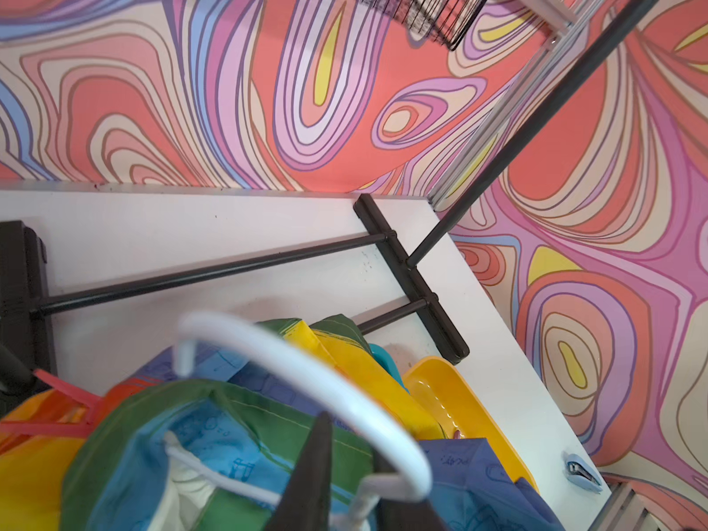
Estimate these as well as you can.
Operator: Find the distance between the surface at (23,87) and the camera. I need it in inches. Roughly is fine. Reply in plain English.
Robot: From the lens, the surface at (23,87) is about 14 inches away.
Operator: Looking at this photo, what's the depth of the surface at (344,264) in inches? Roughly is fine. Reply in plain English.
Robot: The estimated depth of the surface at (344,264) from the camera is 23 inches.
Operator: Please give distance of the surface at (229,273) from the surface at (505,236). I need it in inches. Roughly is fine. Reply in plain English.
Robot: The distance separating the surface at (229,273) and the surface at (505,236) is roughly 26 inches.
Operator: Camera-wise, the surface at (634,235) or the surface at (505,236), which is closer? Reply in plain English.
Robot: Of the two, the surface at (634,235) and the surface at (505,236), the one nearest the camera is the surface at (634,235).
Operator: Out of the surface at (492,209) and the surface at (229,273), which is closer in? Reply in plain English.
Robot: Between the surface at (492,209) and the surface at (229,273), the one more in the foreground is the surface at (229,273).
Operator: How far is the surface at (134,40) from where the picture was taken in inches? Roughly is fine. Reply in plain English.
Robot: Judging by eye, the surface at (134,40) is 15 inches from the camera.
